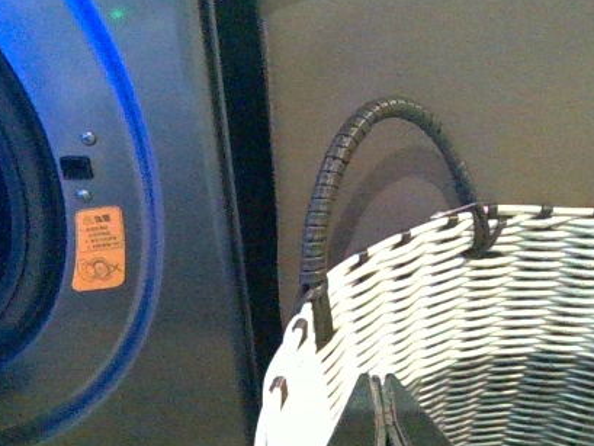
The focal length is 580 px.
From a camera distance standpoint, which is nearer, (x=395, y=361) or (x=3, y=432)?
(x=395, y=361)

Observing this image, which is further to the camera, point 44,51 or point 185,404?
point 185,404

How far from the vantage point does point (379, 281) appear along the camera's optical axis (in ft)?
1.06

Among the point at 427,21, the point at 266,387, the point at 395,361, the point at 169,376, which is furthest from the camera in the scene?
the point at 169,376

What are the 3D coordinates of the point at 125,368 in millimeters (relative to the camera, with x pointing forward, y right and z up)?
(420, -125, -106)

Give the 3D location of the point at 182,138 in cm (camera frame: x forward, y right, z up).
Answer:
(33.9, -6.6, 4.8)

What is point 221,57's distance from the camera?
33.2cm

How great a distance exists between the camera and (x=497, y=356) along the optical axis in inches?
16.00

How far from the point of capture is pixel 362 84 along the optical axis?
34.2 cm

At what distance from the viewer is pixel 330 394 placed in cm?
30.7

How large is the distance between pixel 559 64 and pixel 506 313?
0.535 feet

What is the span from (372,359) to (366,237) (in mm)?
86

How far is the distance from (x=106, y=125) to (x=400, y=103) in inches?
6.59

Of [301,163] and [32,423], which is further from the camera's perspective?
[32,423]

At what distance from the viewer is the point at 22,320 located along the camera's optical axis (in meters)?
0.41

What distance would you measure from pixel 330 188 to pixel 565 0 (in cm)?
16.9

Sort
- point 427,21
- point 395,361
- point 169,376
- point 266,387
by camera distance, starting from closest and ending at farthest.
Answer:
point 266,387
point 427,21
point 395,361
point 169,376

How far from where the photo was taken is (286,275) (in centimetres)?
41.1

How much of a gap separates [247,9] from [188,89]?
0.06 metres

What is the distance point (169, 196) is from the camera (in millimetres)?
357

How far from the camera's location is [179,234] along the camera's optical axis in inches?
14.45

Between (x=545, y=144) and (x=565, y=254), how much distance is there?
0.249 feet

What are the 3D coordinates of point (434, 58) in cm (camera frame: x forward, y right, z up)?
(33.1, 7.8, 9.3)
